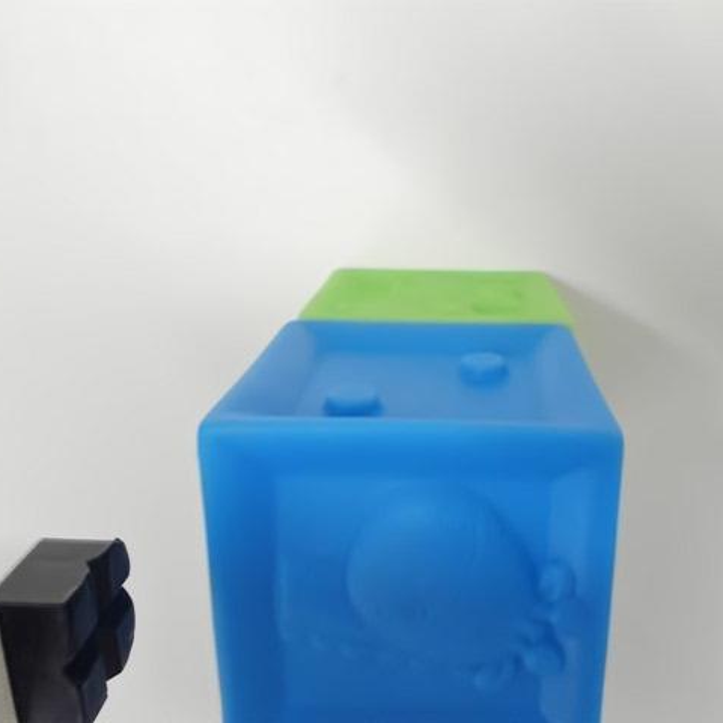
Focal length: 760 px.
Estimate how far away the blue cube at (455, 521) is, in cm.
9.9
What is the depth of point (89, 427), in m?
0.207
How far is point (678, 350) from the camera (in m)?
0.200
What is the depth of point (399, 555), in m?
0.103
